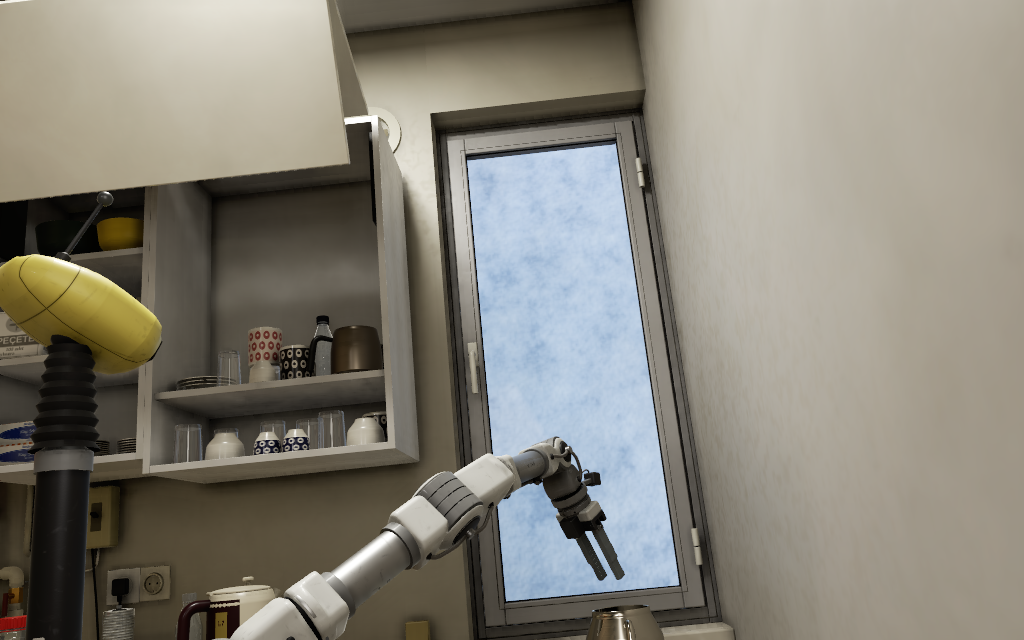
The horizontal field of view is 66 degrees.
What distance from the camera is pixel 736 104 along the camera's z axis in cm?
138.5

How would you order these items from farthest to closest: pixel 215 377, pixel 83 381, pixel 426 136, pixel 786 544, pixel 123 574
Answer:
1. pixel 426 136
2. pixel 123 574
3. pixel 215 377
4. pixel 786 544
5. pixel 83 381

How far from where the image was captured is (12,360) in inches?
71.92

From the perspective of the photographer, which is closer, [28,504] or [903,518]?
[903,518]

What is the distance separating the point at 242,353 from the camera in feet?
6.936

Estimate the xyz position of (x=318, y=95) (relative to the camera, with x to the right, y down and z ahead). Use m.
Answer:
(-0.392, -0.455, 1.600)

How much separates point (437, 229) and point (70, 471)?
142.4 cm

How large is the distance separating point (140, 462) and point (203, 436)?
0.242 metres

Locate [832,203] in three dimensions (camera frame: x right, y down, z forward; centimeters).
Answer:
(40.9, -14.9, 100.7)

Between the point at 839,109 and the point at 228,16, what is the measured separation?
3.940 feet

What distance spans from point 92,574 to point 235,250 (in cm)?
90.7

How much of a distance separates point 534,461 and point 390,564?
36.3cm

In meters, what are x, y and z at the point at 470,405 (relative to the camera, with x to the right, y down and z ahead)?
(-0.112, 0.232, 2.140)

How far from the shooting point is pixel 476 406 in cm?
213.8

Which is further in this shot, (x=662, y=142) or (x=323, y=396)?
(x=662, y=142)

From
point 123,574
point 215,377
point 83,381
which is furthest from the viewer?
point 123,574

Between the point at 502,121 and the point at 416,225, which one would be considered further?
the point at 502,121

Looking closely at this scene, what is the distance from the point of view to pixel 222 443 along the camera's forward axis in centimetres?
175.9

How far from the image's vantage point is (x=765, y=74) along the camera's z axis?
1214mm

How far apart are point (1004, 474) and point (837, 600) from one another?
0.527m

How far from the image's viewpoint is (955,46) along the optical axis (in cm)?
69.6

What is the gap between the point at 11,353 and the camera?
1.840 m

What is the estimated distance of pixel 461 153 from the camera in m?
2.342
